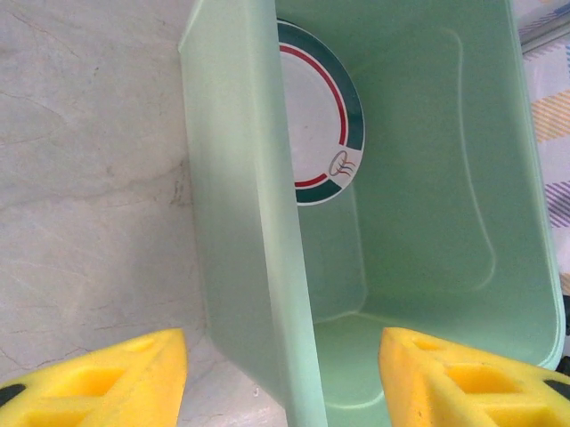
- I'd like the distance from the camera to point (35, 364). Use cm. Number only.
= 24.9
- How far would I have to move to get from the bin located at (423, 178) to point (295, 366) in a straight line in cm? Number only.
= 27.1
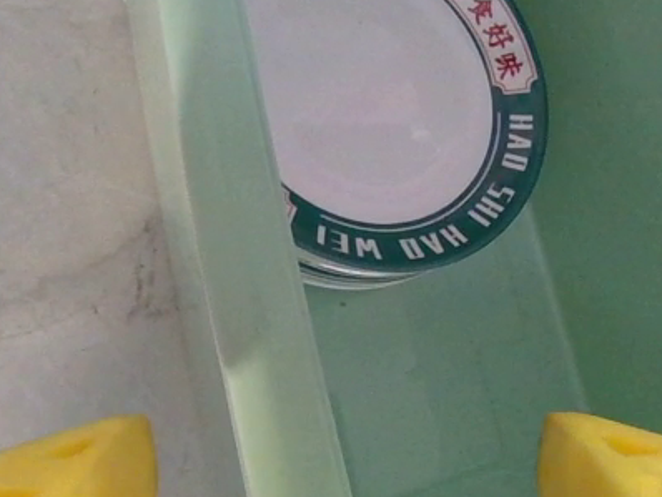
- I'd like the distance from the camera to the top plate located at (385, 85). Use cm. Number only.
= 30.2
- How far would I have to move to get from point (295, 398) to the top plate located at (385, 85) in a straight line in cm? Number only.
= 22.5
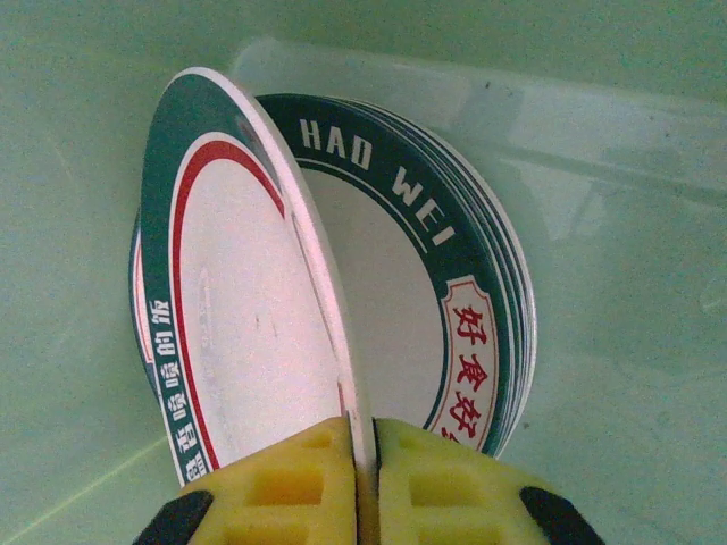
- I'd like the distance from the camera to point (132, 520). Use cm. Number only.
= 19.5
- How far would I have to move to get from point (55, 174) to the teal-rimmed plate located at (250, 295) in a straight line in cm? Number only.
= 9.4
